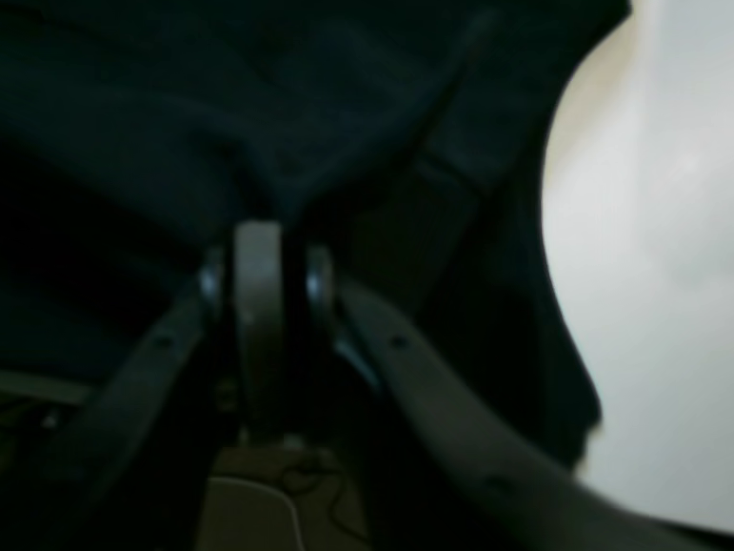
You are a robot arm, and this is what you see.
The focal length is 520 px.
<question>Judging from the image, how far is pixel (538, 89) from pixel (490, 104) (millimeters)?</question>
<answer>20 millimetres</answer>
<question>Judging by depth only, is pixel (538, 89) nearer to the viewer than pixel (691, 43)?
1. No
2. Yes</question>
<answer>2</answer>
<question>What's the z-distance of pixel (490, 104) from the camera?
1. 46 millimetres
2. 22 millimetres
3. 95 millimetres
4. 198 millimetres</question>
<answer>4</answer>
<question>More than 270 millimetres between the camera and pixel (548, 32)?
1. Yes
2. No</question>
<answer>2</answer>
